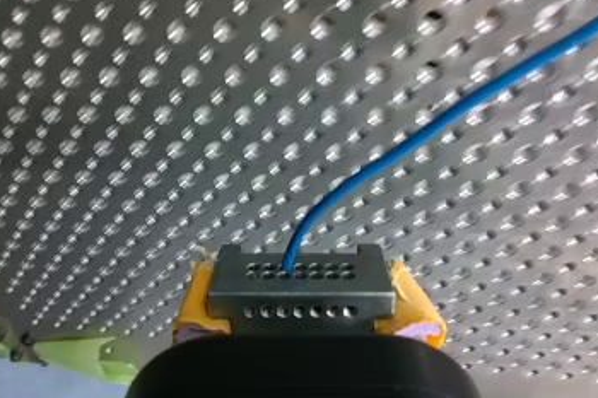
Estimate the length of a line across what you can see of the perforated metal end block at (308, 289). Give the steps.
Real size ≈ 4.0 cm
Edge pixels: (211, 289), (392, 289)
Size in the image = 392 - 211 = 181 px
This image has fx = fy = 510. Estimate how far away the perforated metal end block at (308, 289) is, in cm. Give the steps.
Distance from the camera = focal length · real size / size in the image = 510 · 4.0 / 181 = 11.3 cm
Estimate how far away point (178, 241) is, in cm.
30.5
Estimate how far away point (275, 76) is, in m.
0.219
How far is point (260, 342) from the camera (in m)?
0.084
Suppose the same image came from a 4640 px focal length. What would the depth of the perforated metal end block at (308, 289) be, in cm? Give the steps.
Distance from the camera = focal length · real size / size in the image = 4640 · 4.0 / 181 = 102.5 cm
